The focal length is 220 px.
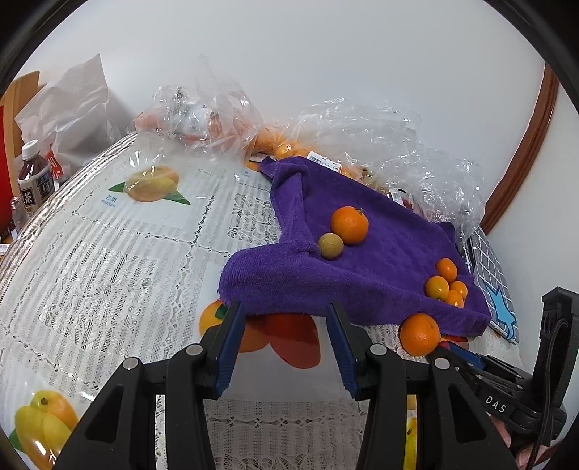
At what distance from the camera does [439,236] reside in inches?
14.02

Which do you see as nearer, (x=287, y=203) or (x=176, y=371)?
(x=176, y=371)

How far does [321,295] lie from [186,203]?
0.149 m

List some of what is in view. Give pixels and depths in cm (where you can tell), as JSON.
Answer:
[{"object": "brown-capped tea bottle", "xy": [33, 184]}, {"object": "purple towel", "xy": [362, 268], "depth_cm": 22.4}]

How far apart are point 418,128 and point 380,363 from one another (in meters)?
0.537

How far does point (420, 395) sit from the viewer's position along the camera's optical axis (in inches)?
2.37

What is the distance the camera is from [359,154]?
0.381 m

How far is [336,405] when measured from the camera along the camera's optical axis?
11.7 centimetres

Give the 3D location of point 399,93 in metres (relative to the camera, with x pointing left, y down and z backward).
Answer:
(-0.243, -0.337, -0.342)

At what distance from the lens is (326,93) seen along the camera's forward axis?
353 millimetres

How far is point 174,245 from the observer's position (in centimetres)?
15.7

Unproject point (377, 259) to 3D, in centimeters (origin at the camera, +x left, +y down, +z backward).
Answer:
(-10.8, 1.1, -24.8)

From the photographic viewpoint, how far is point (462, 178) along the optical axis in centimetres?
31.7

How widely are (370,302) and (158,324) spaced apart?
5.98 inches

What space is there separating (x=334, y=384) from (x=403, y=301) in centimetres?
9.2

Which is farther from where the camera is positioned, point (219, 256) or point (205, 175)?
point (205, 175)

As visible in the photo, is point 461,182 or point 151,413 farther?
point 461,182

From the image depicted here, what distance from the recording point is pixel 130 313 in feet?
0.354
